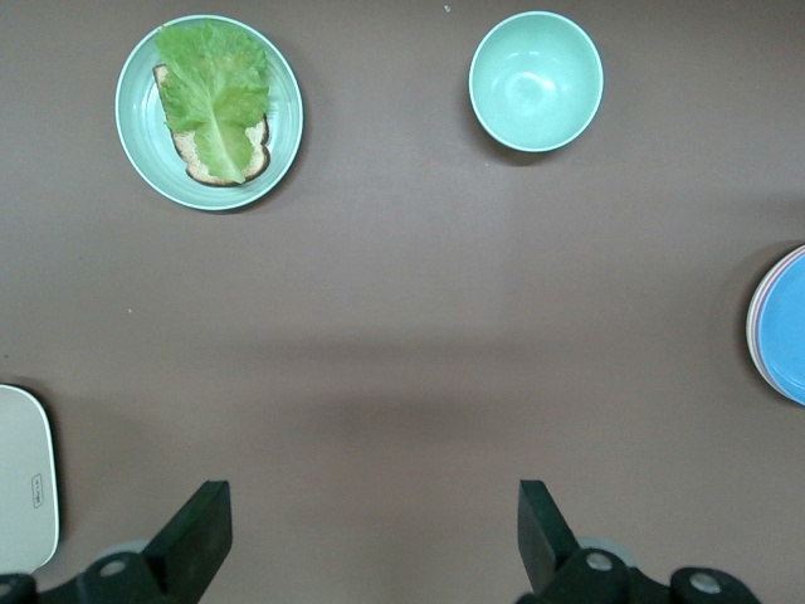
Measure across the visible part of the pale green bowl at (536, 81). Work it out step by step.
True size ≈ 13.4 cm
Opposite edges: (468, 81), (603, 81)
Size in the image = 603 - 468 = 135 px
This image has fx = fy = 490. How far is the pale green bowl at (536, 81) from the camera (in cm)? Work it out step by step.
Depth = focal length * true size / size in the image = 490 * 13.4 / 135 = 48.6 cm
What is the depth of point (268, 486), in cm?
59.7
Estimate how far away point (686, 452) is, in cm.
58.9
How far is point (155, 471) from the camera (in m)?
0.59
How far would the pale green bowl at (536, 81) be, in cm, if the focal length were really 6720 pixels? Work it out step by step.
Depth = focal length * true size / size in the image = 6720 * 13.4 / 135 = 667.0 cm
